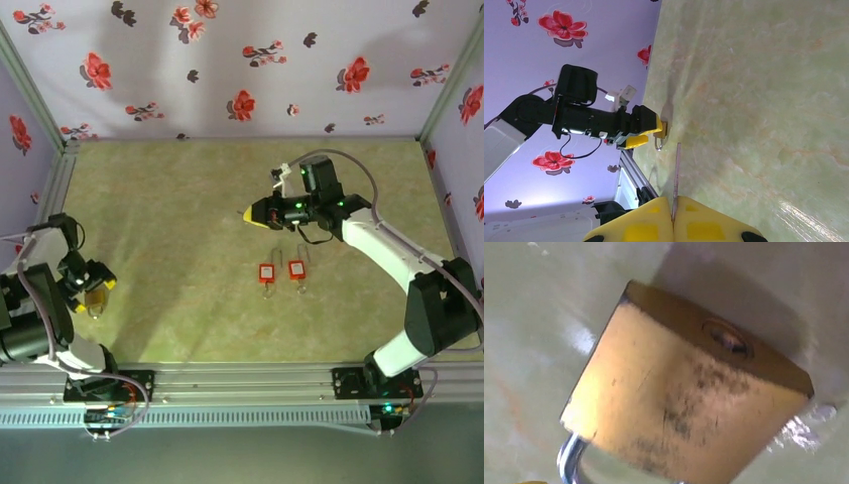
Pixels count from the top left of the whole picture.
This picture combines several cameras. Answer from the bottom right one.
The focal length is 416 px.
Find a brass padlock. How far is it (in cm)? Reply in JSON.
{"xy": [684, 395], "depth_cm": 8.8}
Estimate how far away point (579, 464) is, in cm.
12.5
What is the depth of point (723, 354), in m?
0.086
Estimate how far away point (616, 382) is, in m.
0.089
